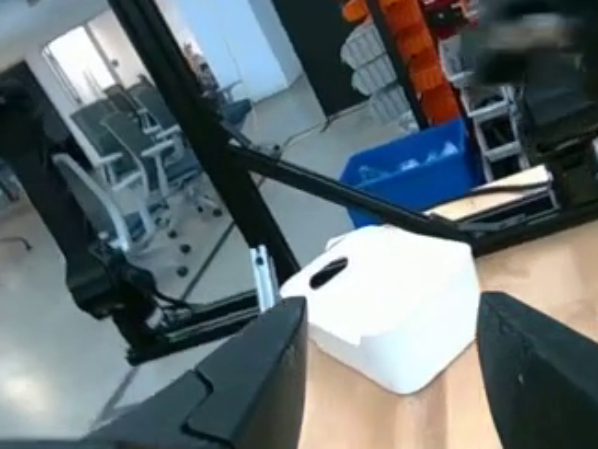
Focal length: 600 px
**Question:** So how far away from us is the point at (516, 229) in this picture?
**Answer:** About 66cm

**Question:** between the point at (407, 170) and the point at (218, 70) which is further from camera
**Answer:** The point at (218, 70)

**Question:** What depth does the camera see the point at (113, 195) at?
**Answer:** About 376cm

